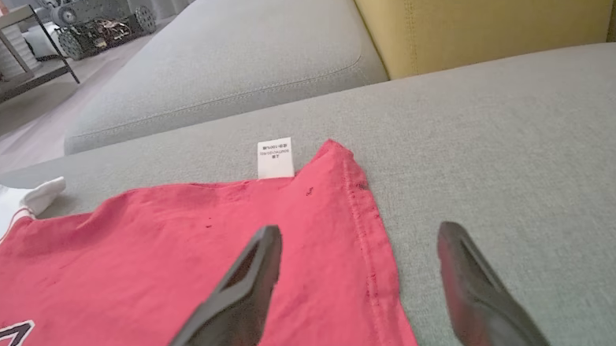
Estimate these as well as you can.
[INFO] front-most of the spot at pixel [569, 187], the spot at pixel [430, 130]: spot at pixel [569, 187]
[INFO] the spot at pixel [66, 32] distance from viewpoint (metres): 3.030
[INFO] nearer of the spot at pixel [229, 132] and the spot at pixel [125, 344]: spot at pixel [125, 344]
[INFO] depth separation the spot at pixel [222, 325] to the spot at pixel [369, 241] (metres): 0.138
